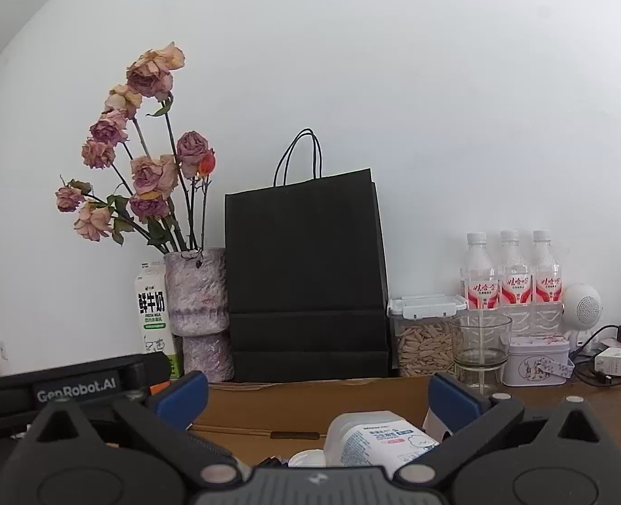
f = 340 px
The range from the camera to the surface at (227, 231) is 0.55 m.
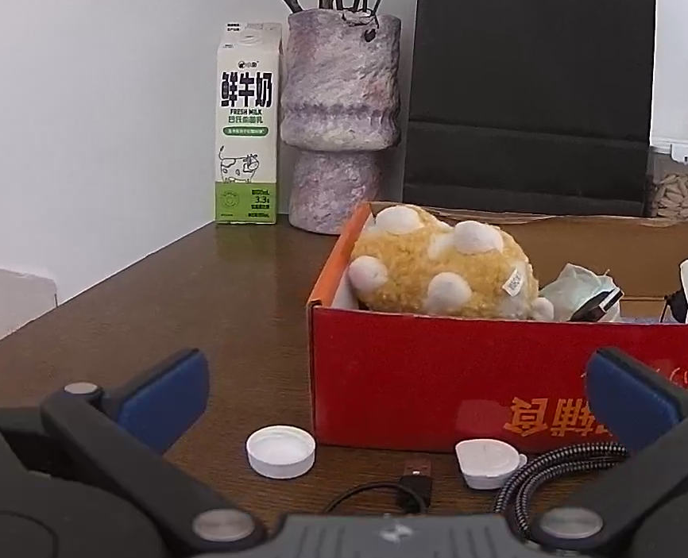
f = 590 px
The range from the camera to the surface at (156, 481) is 0.07 m.
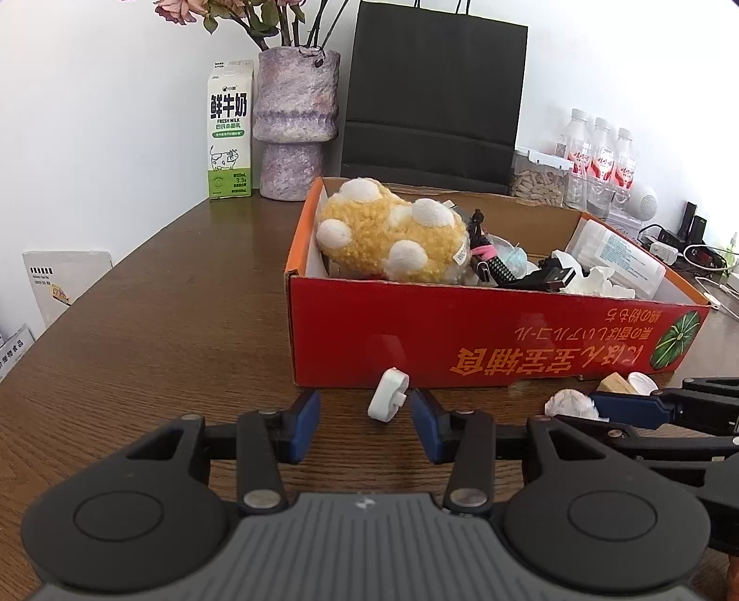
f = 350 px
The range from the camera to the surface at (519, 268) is 0.23 m.
